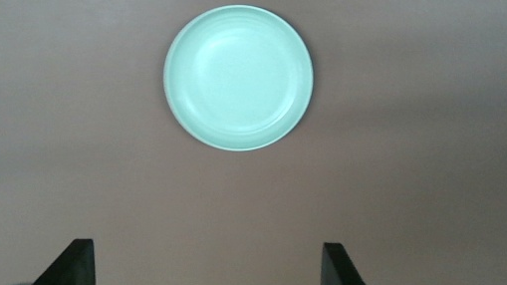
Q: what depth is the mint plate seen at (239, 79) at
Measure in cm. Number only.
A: 54.4
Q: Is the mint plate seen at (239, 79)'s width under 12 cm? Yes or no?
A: No.
